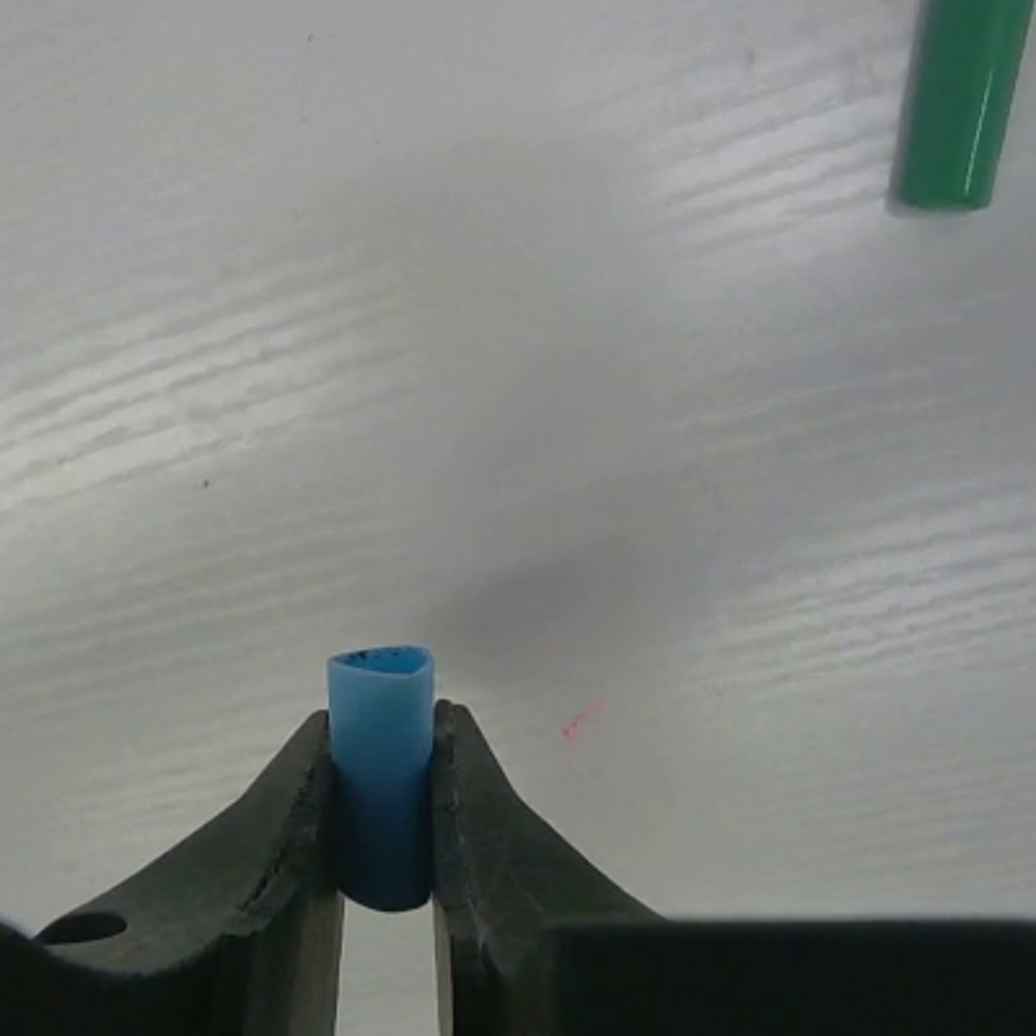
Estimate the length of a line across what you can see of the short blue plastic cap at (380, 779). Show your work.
Actual size ~ 3.1 cm
Endpoints: (380, 648), (380, 910)
Size in pixels = 910 - 648 = 262 px
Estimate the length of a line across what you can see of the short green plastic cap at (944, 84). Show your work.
Actual size ~ 1.4 cm
Endpoints: (906, 78), (1011, 96)
Size in pixels = sqrt((1011 - 906)**2 + (96 - 78)**2) = 107 px
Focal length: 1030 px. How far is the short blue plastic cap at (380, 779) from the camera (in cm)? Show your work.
Distance = focal length * actual size / size in pixels = 1030 * 3.1 / 262 = 12.2 cm
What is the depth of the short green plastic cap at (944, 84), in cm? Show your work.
Distance = focal length * actual size / size in pixels = 1030 * 1.4 / 107 = 13.5 cm
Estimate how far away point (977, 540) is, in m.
0.159
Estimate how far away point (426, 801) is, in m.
0.120
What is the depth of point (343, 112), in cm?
15.1
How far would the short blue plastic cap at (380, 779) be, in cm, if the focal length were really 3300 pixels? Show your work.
Distance = focal length * actual size / size in pixels = 3300 * 3.1 / 262 = 39.0 cm
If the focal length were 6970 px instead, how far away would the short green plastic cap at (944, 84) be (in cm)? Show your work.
Distance = focal length * actual size / size in pixels = 6970 * 1.4 / 107 = 91.2 cm
